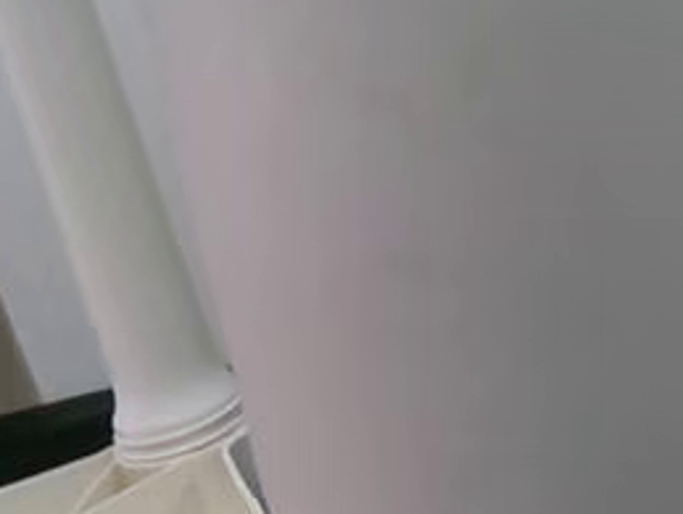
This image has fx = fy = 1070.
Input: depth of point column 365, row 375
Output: 2.1 inches.
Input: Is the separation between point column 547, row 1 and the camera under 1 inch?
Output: No.
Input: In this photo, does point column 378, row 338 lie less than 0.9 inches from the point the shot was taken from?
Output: No.
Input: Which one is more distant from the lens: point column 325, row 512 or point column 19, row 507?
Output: Point column 19, row 507.
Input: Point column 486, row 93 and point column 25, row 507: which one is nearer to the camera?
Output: Point column 486, row 93.
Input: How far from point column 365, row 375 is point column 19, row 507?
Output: 11.3 inches.
